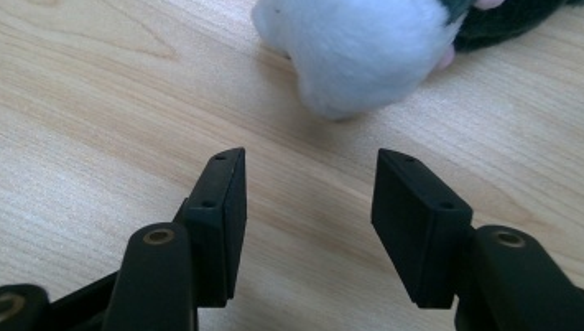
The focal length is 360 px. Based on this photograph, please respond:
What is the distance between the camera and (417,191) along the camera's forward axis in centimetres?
8.0

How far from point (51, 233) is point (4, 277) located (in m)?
0.022

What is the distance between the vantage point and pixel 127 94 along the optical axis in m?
0.127

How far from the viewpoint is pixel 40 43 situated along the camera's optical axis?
12.6 centimetres

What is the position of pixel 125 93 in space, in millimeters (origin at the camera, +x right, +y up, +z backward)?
(-60, 26, -127)

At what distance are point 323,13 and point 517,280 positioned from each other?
0.219ft

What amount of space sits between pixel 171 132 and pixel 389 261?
0.090 m

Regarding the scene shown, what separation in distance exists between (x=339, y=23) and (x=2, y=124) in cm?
12.2

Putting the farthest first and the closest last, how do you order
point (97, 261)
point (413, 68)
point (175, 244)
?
1. point (97, 261)
2. point (413, 68)
3. point (175, 244)

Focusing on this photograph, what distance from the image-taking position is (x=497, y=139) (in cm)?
13.4

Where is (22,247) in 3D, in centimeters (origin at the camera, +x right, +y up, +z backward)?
(-9.4, -2.9, -12.0)

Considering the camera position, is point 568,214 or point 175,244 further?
point 568,214

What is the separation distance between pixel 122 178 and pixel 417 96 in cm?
11.0

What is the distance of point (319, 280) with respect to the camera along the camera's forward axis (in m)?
0.126

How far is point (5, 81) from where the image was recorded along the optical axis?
0.408ft

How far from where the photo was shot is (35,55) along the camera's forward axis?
126 millimetres

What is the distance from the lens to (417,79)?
0.096m

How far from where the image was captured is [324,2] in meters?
0.083

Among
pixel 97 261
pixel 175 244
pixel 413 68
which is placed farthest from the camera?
pixel 97 261

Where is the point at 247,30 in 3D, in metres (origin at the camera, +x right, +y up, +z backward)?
(-0.017, 0.050, -0.131)

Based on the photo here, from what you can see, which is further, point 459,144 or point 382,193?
point 459,144

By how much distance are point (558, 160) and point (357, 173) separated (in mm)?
75
